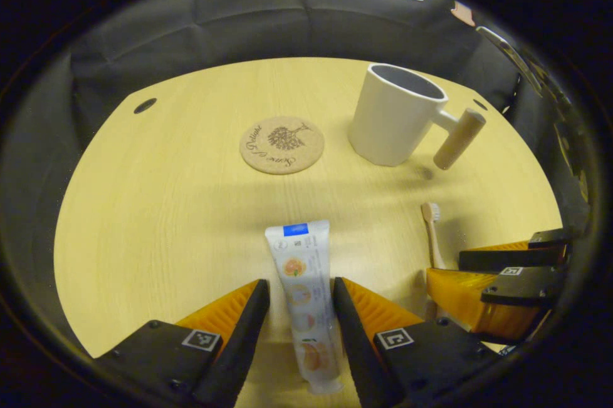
If the robot collected items in top-down order as shown in the photo, which of the toothpaste at [299, 240] or the white cup at [402, 99] would be collected earlier?
Options: the white cup | the toothpaste
Answer: the white cup
Claim one: the white cup at [402, 99] sits left of the toothpaste at [299, 240]. Claim two: the white cup at [402, 99] sits right of the toothpaste at [299, 240]. Which claim is true, the first claim or the second claim?
Options: the second claim | the first claim
Answer: the second claim
If the toothpaste at [299, 240] were nudged slightly to the right from the camera's view, would the toothpaste at [299, 240] and the white cup at [402, 99] end up closer together or further apart?
Options: closer together | further apart
Answer: closer together
In a NumPy image array indexed as img[row, col] with row 0 at the top, is the row index of the white cup at [402, 99] smaller than that of the toothpaste at [299, 240]?
Options: no | yes
Answer: yes
